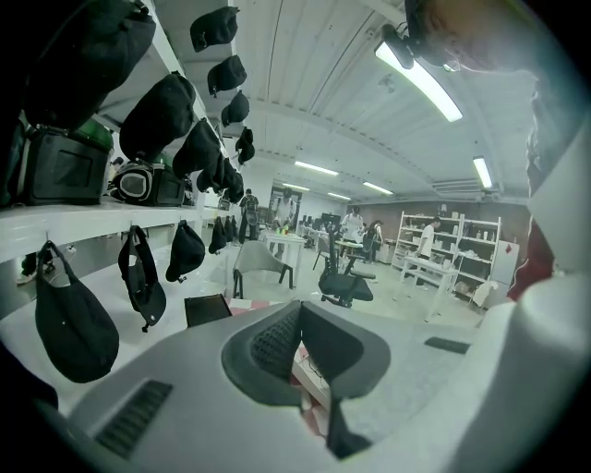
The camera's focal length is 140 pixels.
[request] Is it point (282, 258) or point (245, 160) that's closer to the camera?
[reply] Pretty sure it's point (245, 160).
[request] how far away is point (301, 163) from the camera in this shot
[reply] Maybe 10.5 feet.
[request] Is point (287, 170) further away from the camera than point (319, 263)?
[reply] Yes
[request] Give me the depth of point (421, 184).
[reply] The camera is 10.4 feet from point (421, 184).
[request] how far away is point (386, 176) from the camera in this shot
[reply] That's 11.6 feet.
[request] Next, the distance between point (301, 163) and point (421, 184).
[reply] Just about 11.7 feet.
